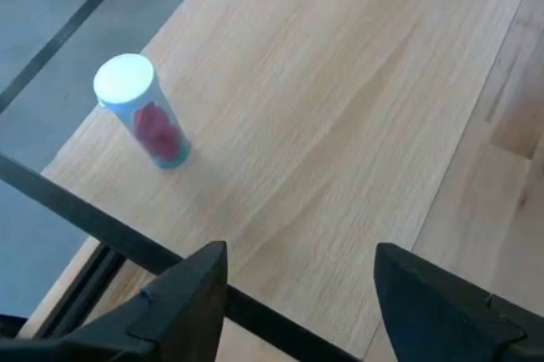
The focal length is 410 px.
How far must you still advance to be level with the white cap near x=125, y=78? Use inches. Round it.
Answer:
3 inches
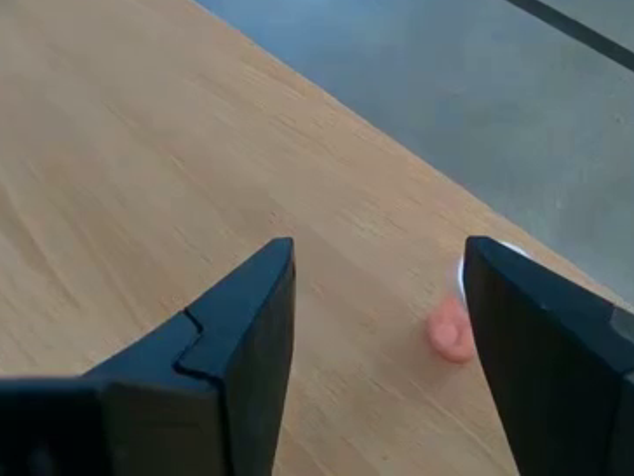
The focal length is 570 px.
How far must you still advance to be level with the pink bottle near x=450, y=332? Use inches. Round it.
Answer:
4 inches
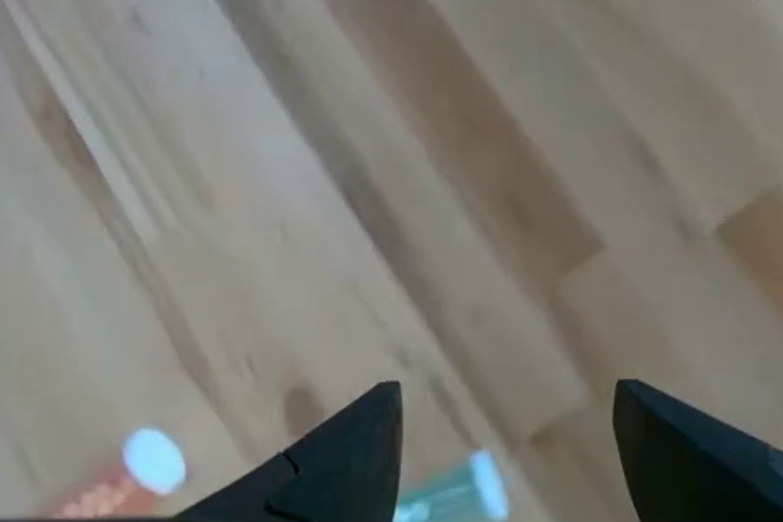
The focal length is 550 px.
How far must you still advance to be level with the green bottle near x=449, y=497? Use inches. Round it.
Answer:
4 inches
